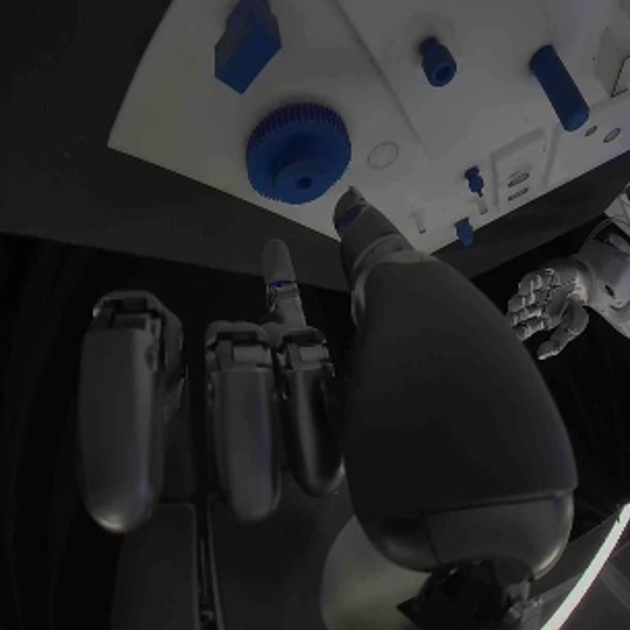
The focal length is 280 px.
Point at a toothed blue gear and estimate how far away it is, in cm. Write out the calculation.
Pixel: (298, 151)
Edges: (298, 104), (298, 203)
Span in the image = 203 - 104 = 99 px
True span ≈ 4.6 cm
Distance = focal length * true span / span in the image = 280 * 4.6 / 99 = 13.0 cm
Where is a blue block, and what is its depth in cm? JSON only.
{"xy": [250, 38], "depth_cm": 6.5}
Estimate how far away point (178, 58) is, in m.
0.081
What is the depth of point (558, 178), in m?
0.270
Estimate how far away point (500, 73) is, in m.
0.114
